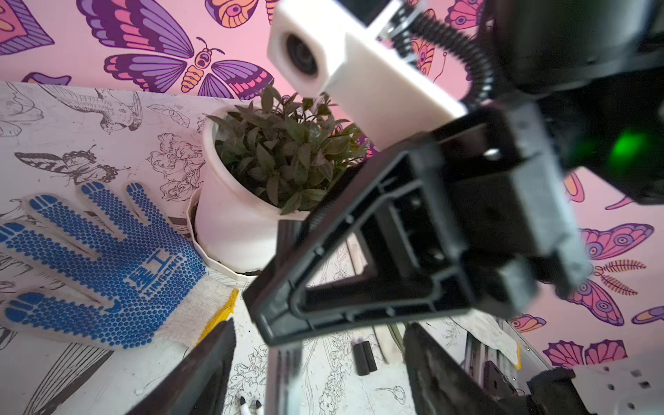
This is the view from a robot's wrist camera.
State the distance between the gripper fingertips and the blue-dotted glove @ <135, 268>. Use mm. Leave out the unit.
242
sideways + vertical offset from gripper axis to the plant
Use mm.
left 27; up 30
Determine if the white pen @ <243, 401> is positioned left of the end effector. Yes or no?
yes
Tell me how much farther the gripper must advance to line up with the white pen @ <243, 401>. Use mm. Leave out the unit.
60
Seen from my wrist camera, is the white pen @ <243, 401> above or below my line, and how far, in mm?
down 172
